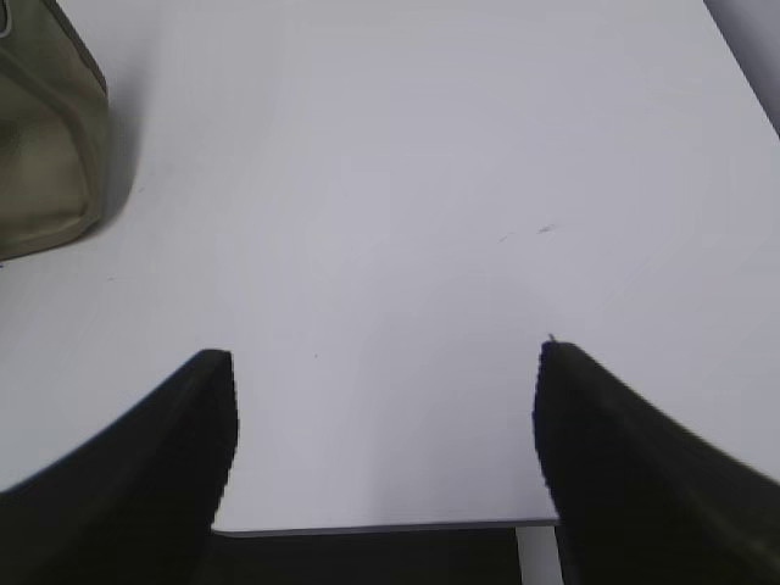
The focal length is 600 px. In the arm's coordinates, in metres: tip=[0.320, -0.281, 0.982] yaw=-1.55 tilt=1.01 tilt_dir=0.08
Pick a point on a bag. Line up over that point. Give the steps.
Bag: at (53, 82)
Going straight down, the gripper lands at: (418, 535)
Offset right in the picture ≈ -0.192 m
Offset up in the picture ≈ 0.231 m
Picture right, in the arm's axes = (cos(yaw), sin(yaw)) = (cos(-1.55), sin(-1.55)) = (0.021, -1.000)
Picture up, in the arm's axes = (-sin(yaw), cos(yaw)) = (1.000, 0.021)
Move = offset right × picture right + offset up × picture up = -0.192 × (0.021, -1.000) + 0.231 × (1.000, 0.021) = (0.227, 0.197) m
Target = tip + move = (0.320, -0.281) + (0.227, 0.197) = (0.547, -0.084) m
Distance to move = √(0.227² + 0.197²) = 0.301 m
Lined up before moving (within 0.02 m)? 0.301 ≥ 0.02, so no
